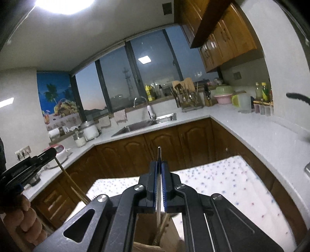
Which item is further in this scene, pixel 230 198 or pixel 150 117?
pixel 150 117

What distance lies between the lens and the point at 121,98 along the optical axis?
1.91 m

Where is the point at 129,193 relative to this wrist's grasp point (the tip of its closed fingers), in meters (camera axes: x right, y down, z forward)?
(-0.018, 0.000, -0.065)

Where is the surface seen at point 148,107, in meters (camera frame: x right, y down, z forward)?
(-0.123, -0.341, 1.596)

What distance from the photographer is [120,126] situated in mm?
1868

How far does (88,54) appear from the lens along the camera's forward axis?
154.2 centimetres

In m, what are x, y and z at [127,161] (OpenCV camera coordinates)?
(-0.378, 0.355, 1.416)

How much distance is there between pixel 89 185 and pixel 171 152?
1.05 meters

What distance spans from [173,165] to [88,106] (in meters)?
1.92

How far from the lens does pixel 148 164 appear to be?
1385mm

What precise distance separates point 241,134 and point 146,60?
1.77 m

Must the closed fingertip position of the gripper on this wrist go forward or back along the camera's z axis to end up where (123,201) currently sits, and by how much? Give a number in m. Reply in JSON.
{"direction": "back", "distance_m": 0.072}

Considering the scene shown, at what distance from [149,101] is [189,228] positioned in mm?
1704

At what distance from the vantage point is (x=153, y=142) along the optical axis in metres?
1.28

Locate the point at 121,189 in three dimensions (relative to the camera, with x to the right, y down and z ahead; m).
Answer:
(-0.171, 0.265, 0.496)

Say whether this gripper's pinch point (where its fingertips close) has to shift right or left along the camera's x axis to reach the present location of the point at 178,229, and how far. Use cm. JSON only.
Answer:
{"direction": "right", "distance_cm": 5.7}

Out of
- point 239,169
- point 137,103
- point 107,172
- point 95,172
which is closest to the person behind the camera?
point 239,169

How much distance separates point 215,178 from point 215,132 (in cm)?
75.9

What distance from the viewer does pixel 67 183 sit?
855 millimetres

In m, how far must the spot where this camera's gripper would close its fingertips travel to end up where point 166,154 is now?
1.20

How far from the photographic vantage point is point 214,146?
1.19m

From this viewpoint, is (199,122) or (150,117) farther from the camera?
(150,117)

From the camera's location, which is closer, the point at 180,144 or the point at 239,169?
the point at 239,169

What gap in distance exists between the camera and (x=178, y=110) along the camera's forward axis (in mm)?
1646

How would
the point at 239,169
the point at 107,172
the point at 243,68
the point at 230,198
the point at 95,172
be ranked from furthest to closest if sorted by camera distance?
the point at 107,172 > the point at 95,172 > the point at 243,68 > the point at 239,169 > the point at 230,198

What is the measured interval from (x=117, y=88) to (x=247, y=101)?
6.207 ft

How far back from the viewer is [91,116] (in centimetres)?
209.0
